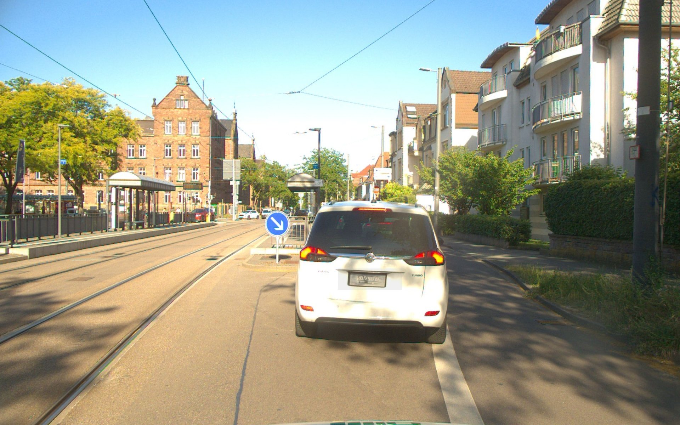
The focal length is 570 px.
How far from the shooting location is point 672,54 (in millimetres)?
8838

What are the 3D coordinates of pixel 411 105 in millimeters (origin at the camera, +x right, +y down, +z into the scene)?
(7983, -11877, 69069)

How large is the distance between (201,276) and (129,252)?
786cm

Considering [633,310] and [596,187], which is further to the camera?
[596,187]

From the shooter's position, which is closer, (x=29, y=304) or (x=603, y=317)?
(x=603, y=317)

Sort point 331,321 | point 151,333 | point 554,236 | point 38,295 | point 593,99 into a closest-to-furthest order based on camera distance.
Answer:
point 331,321, point 151,333, point 38,295, point 554,236, point 593,99

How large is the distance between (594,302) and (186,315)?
6.28m

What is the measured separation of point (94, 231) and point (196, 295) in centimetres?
2082

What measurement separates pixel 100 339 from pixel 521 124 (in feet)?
104

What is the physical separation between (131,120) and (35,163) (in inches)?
420

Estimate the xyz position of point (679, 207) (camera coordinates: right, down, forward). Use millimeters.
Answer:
(7380, -42, 12650)

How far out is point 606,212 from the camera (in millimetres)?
15543

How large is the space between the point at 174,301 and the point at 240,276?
3434 millimetres

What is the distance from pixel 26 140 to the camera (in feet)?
171

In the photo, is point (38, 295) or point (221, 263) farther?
point (221, 263)

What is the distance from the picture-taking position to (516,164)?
1170 inches

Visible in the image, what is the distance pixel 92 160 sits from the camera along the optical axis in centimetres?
5196

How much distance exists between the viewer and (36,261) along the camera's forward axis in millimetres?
16792

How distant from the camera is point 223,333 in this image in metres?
7.14

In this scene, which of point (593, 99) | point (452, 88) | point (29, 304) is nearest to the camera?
point (29, 304)

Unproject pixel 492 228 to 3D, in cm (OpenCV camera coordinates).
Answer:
(642, 81, 2504)

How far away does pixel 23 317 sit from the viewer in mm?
8051

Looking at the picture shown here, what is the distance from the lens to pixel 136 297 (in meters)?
9.93
